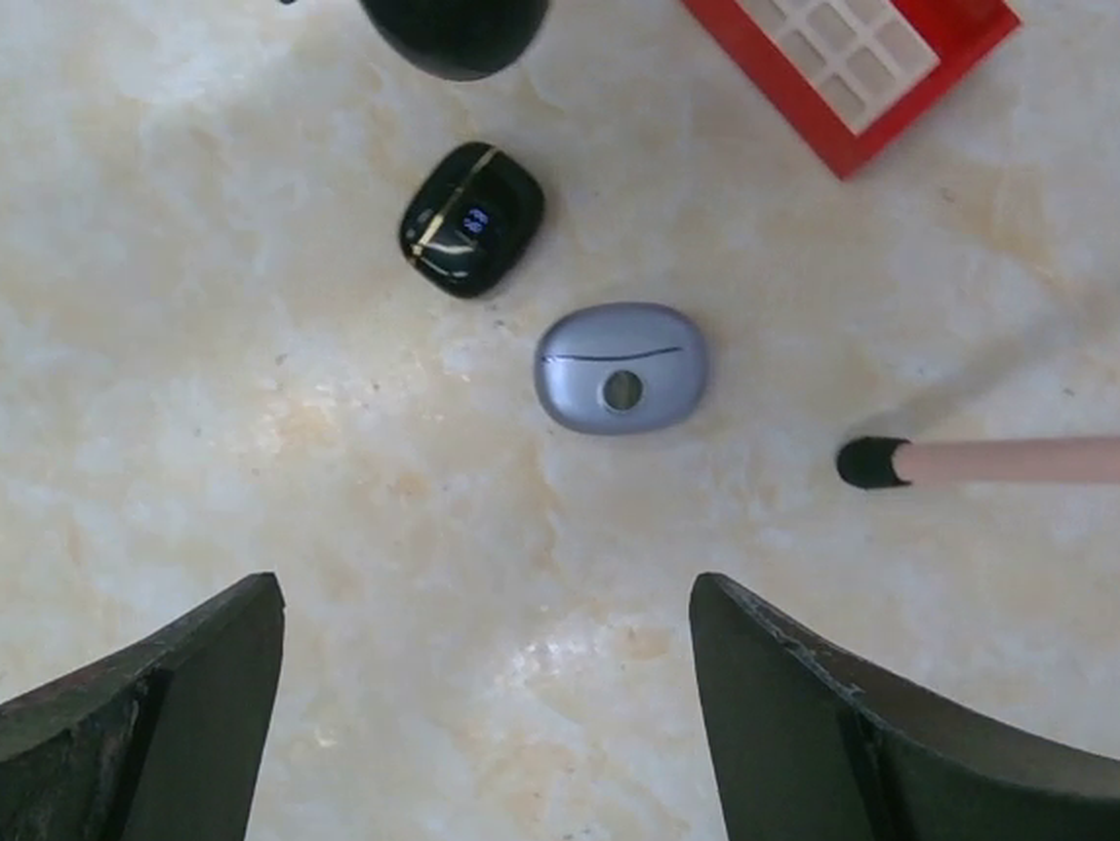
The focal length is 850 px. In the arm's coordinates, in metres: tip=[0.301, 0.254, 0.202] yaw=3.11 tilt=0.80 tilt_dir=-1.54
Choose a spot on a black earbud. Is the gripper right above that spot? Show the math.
Black earbud: at (459, 38)
Going straight down, the gripper lands at: (521, 494)
Offset right in the image: about -0.005 m
Offset up in the image: about 0.092 m
Image right, in the arm's axes = (cos(yaw), sin(yaw)) = (cos(3.11), sin(3.11)) = (-1.000, 0.032)
Image up, in the arm's axes = (-sin(yaw), cos(yaw)) = (-0.032, -1.000)
Move = offset right * image right + offset up * image up = -0.005 * (-1.000, 0.032) + 0.092 * (-0.032, -1.000) = (0.002, -0.092) m
Goal = tip + move = (0.301, 0.254) + (0.002, -0.092) = (0.303, 0.162) m
Length of the move = sqrt(0.002^2 + (-0.092)^2) = 0.092 m
Lined up (within 0.02 m)? 0.092 >= 0.02, so no
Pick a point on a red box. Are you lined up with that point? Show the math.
Red box: at (834, 57)
Going straight down, the gripper lands at: (521, 494)
Offset right in the image: about 0.114 m
Offset up in the image: about 0.164 m
Image right, in the arm's axes = (cos(yaw), sin(yaw)) = (cos(3.11), sin(3.11)) = (-1.000, 0.032)
Image up, in the arm's axes = (-sin(yaw), cos(yaw)) = (-0.032, -1.000)
Move = offset right * image right + offset up * image up = 0.114 * (-1.000, 0.032) + 0.164 * (-0.032, -1.000) = (-0.119, -0.160) m
Goal = tip + move = (0.301, 0.254) + (-0.119, -0.160) = (0.182, 0.094) m
Length of the move = sqrt((-0.119)^2 + (-0.160)^2) = 0.199 m
Lined up (within 0.02 m)? 0.199 >= 0.02, so no
